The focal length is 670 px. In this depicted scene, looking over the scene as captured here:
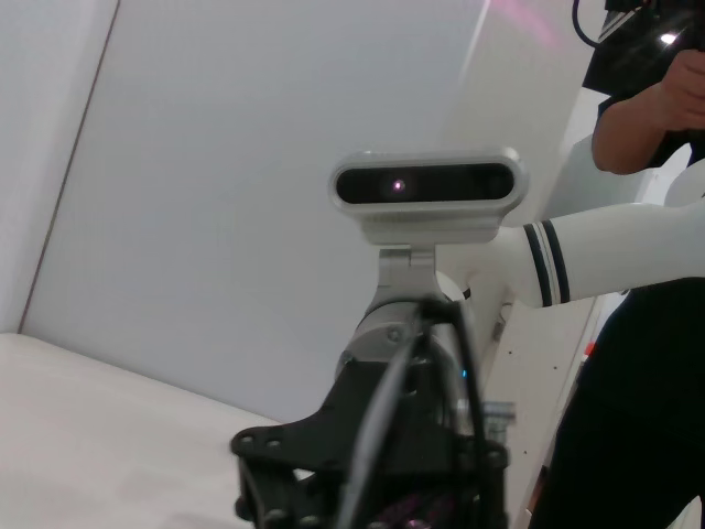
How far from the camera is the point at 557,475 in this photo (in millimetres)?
1004

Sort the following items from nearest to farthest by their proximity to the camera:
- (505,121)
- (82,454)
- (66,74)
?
(82,454) < (66,74) < (505,121)

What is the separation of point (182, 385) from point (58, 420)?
7.66 inches

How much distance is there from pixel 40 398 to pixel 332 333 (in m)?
0.302

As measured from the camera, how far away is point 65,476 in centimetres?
49.6

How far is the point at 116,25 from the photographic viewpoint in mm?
771

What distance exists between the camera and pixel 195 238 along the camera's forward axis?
2.512ft

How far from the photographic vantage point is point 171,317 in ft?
2.527

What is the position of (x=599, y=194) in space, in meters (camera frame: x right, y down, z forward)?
(0.708, -0.203, 1.879)

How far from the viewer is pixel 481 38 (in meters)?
0.754

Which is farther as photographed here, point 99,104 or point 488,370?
point 488,370

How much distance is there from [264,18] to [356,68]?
0.118 meters

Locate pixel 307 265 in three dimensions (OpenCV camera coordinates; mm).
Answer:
(-42, -3, 757)

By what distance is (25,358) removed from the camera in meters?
0.705

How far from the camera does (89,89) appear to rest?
77.2 centimetres

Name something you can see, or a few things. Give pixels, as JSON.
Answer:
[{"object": "person", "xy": [650, 99]}]

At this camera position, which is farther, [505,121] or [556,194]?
[556,194]

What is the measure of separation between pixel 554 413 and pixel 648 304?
2.984 ft
